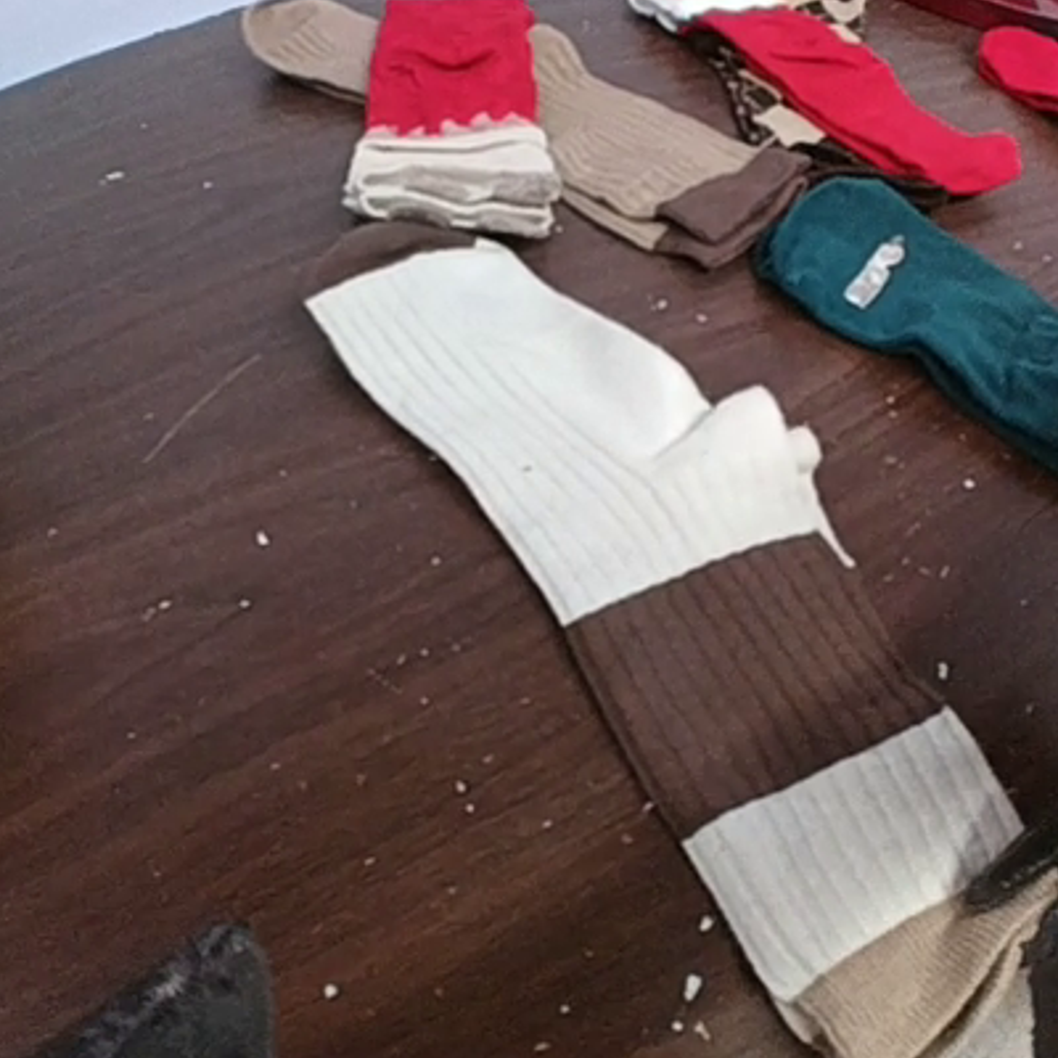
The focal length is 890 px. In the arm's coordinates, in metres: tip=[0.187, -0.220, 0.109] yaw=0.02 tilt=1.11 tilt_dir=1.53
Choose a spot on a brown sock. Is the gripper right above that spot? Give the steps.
Brown sock: at (686, 191)
Going straight down, the gripper lands at: (597, 1045)
Gap right in the image ≈ 0.022 m
Gap up in the image ≈ 0.296 m
Image right, in the arm's axes = (cos(yaw), sin(yaw)) = (cos(0.02), sin(0.02)) = (1.000, 0.020)
Image up, in the arm's axes = (-sin(yaw), cos(yaw)) = (-0.020, 1.000)
Move = gap right · image right + gap up · image up = 0.022 · (1.000, 0.020) + 0.296 · (-0.020, 1.000) = (0.016, 0.296) m
Goal = tip + move = (0.187, -0.220) + (0.016, 0.296) = (0.203, 0.076) m
Distance to move = √(0.016² + 0.296²) = 0.296 m
Lined up (within 0.02 m)? 0.296 ≥ 0.02, so no
